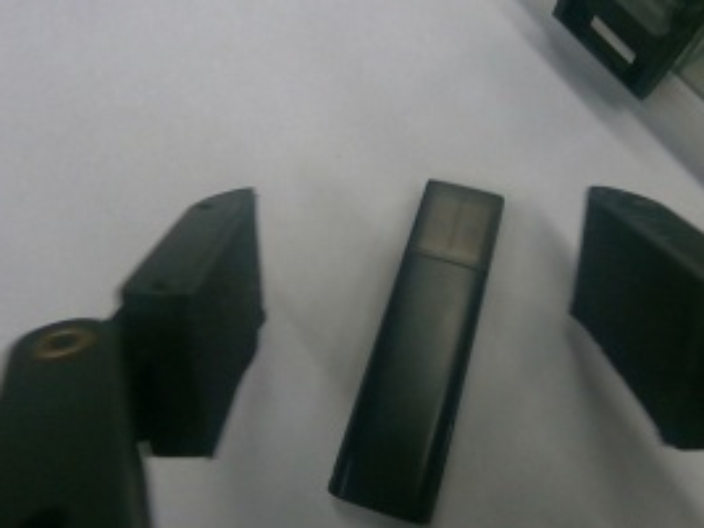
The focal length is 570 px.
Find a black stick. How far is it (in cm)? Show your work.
Position in the image: (421, 355)
Endpoints: (376, 511), (479, 189)
Size in the image = √((479 − 376)² + (511 − 189)²) = 338 px
Physical size ≈ 6.0 cm
Depth = focal length × physical size ÷ size in the image = 570 × 6.0 ÷ 338 = 10.1 cm
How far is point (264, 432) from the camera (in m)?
0.108
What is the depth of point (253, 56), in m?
0.134
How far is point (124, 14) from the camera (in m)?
0.142
